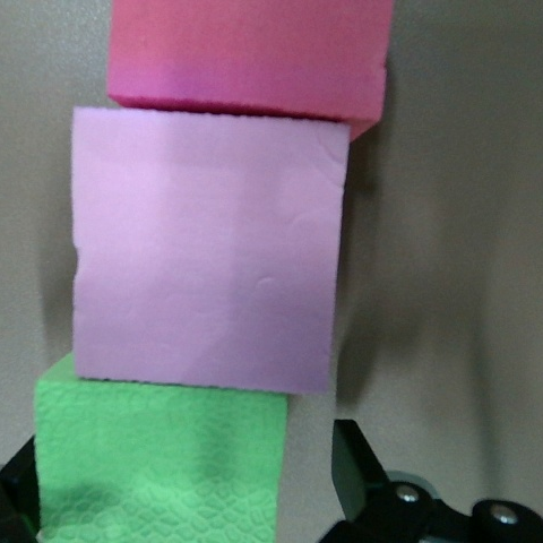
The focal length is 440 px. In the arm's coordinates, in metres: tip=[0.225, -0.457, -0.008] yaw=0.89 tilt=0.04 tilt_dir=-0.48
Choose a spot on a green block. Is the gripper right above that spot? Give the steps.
Green block: at (162, 464)
Going straight down, the gripper lands at: (204, 439)
Gap right in the picture ~ -0.007 m
Gap up in the picture ~ 0.024 m, after correcting for the viewing angle (in raw pixels, the point is below the landing spot)
Picture right, in the arm's axes = (cos(yaw), sin(yaw)) = (cos(0.89), sin(0.89)) = (0.629, 0.777)
Picture up, in the arm's axes = (-sin(yaw), cos(yaw)) = (-0.777, 0.629)
Move = gap right * picture right + gap up * picture up = -0.007 * (0.629, 0.777) + 0.024 * (-0.777, 0.629) = (-0.023, 0.010) m
Target = tip + move = (0.225, -0.457) + (-0.023, 0.010) = (0.202, -0.447) m
Length of the move = sqrt((-0.023)**2 + 0.010**2) = 0.025 m
Lined up (within 0.02 m)? 0.025 >= 0.02, so no
